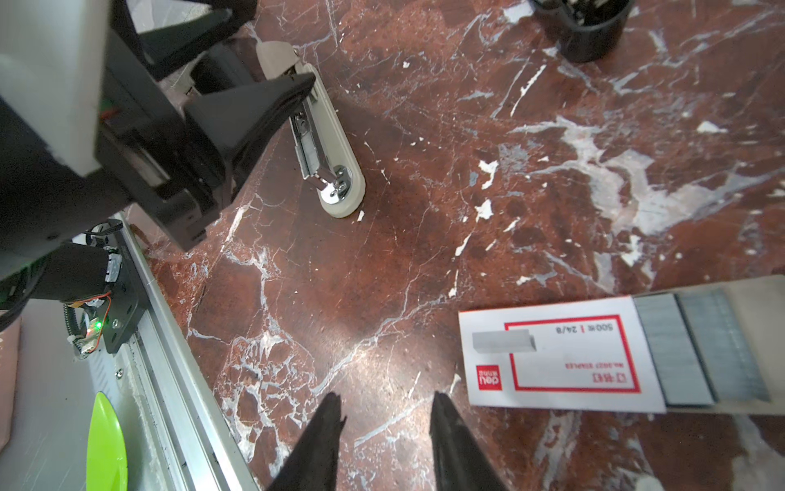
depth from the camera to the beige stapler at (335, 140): 212 mm
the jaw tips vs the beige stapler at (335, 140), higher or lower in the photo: Lower
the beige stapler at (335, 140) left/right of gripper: Left
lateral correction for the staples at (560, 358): Right: 76 mm
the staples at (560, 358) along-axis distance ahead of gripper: 21 mm
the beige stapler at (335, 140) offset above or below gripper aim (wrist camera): Up: 60 mm
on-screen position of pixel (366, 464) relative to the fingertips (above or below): Below
